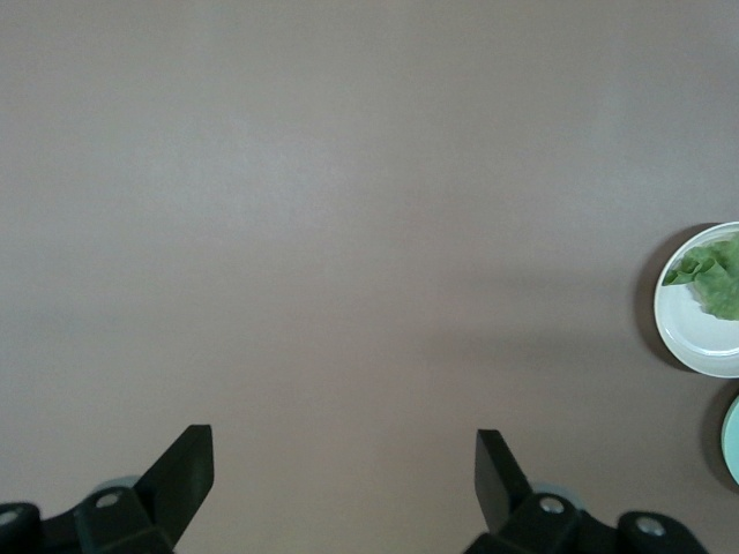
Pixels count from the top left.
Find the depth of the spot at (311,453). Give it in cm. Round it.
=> 63 centimeters
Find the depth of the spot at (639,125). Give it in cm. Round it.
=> 55 centimeters
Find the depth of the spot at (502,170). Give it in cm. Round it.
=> 57 centimeters
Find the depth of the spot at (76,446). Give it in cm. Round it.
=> 64 centimeters
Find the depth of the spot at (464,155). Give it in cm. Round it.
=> 57 centimeters
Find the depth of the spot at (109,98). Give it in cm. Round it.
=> 58 centimeters
